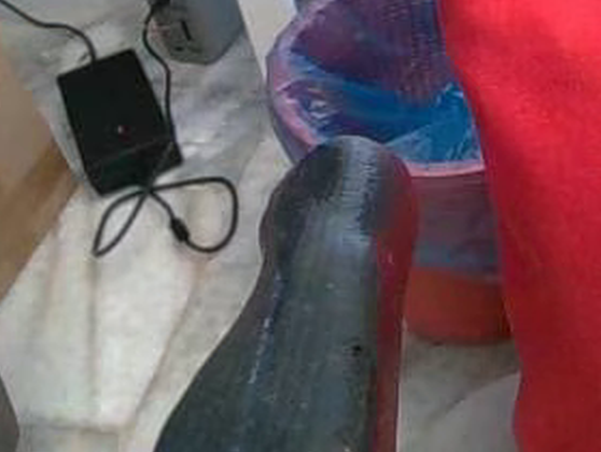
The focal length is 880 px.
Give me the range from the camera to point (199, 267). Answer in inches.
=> Close to 35.7 in.
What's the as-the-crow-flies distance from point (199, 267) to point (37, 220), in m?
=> The distance is about 0.186 m.
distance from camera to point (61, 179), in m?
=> Roughly 0.996 m from the viewpoint.
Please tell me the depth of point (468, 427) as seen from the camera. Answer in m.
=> That's 0.552 m.
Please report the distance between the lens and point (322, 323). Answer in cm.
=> Estimated at 6.9 cm.
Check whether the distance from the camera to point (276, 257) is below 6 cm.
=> no
